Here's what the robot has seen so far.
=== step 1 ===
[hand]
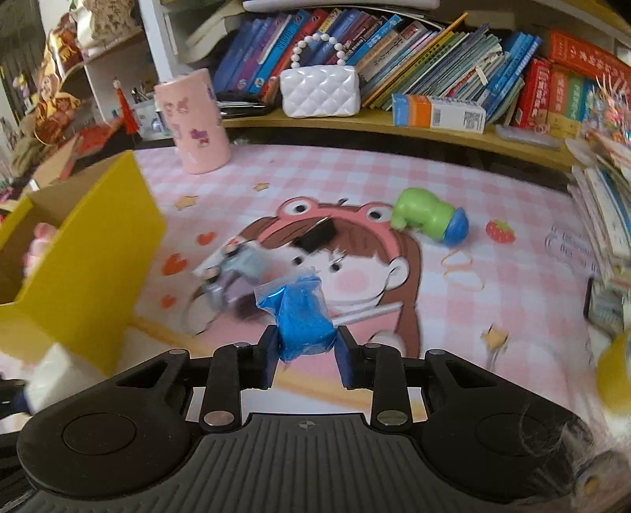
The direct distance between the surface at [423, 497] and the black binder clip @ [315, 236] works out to 10.2 in.
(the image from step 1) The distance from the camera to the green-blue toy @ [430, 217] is 10.1 in.
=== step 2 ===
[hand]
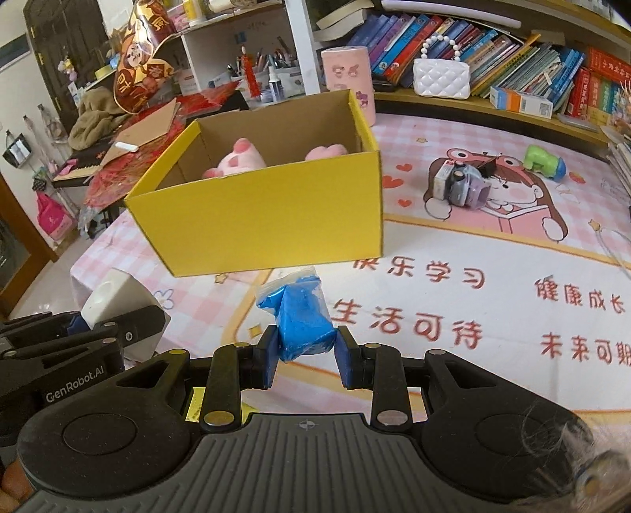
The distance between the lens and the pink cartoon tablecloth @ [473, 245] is 10.9 in.
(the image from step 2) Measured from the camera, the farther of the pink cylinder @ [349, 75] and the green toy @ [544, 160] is the pink cylinder.
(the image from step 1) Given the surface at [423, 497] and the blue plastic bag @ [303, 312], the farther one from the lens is the blue plastic bag @ [303, 312].
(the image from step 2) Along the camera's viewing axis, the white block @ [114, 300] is 5.8 in out.
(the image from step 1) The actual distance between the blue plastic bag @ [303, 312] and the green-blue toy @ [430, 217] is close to 7.2 in.
